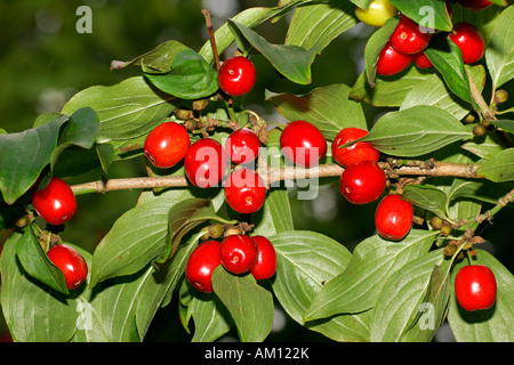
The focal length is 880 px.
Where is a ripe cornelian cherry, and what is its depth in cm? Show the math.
Position in the image: (203, 265)
Endpoints: (197, 289), (211, 240)
Apparent span = sqrt((211 - 197)^2 + (289 - 240)^2) = 51 px
Real span ≈ 1.6 cm
Distance = focal length * real span / apparent span = 880 * 1.6 / 51 = 27.6 cm
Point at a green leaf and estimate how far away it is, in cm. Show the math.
Position in the image: (368, 274)
Endpoints: (304, 318), (435, 232)
Apparent span = sqrt((435 - 304)^2 + (318 - 232)^2) = 157 px
Real span ≈ 4.9 cm
Distance = focal length * real span / apparent span = 880 * 4.9 / 157 = 27.5 cm
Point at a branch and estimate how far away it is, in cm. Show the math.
Position in the image: (284, 175)
Endpoints: (72, 188), (476, 168)
Apparent span = sqrt((476 - 72)^2 + (188 - 168)^2) = 404 px
Real span ≈ 12.8 cm
Distance = focal length * real span / apparent span = 880 * 12.8 / 404 = 27.9 cm
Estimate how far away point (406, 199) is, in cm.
27.0
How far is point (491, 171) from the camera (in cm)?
25.1
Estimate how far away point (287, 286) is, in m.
0.29
